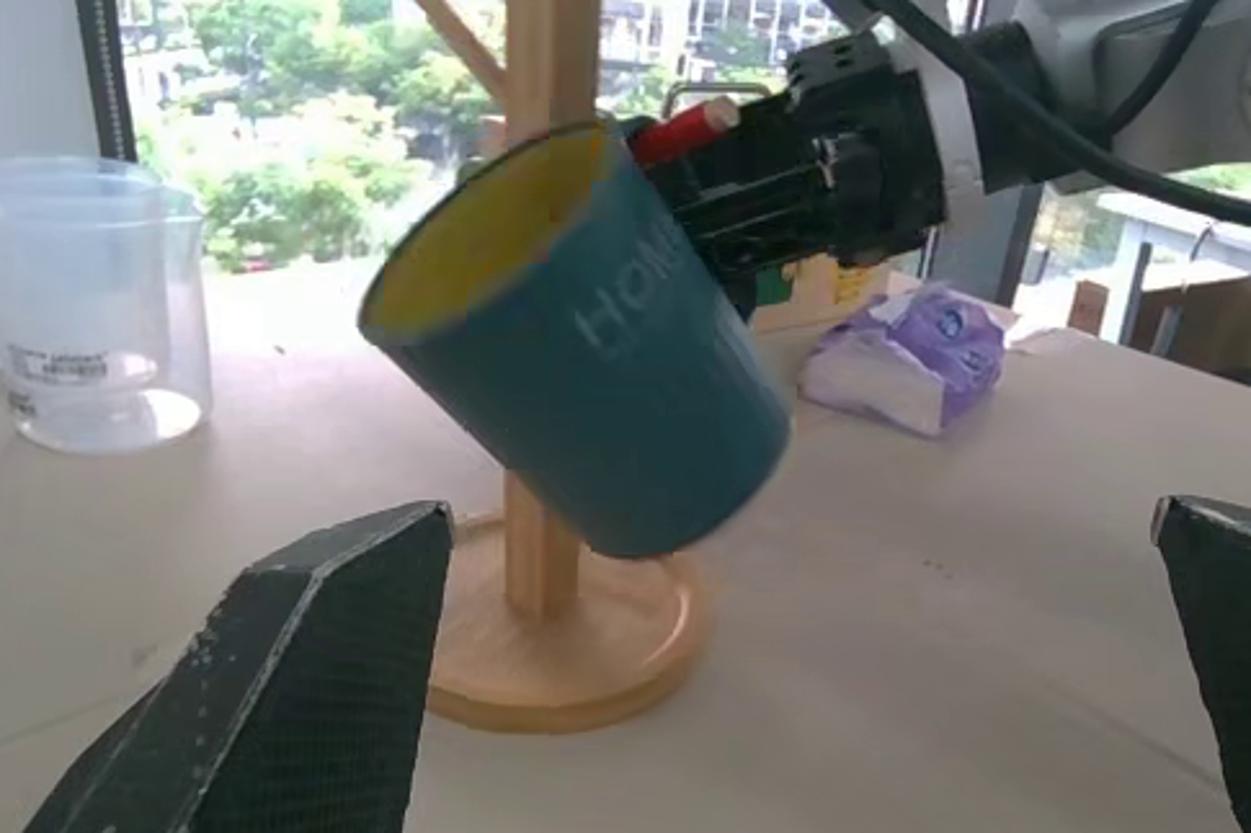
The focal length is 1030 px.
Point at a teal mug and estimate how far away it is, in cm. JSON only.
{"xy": [545, 303], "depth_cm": 21.7}
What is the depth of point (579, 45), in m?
0.279
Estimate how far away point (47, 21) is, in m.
0.761
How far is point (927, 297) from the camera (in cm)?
60.7
